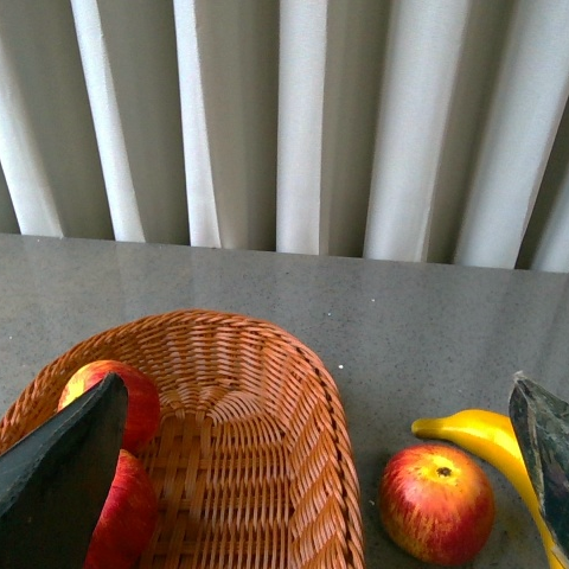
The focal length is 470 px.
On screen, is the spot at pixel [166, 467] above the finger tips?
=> Nope.
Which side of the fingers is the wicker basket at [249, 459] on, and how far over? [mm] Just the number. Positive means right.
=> -25
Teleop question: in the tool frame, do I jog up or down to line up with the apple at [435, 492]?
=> down
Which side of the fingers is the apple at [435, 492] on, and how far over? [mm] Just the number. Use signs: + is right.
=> 92
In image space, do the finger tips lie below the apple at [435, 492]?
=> Nope.
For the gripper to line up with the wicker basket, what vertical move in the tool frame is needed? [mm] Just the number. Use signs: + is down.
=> 218
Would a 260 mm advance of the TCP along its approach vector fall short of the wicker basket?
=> Nope.
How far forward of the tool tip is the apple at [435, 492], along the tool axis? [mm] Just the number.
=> 110
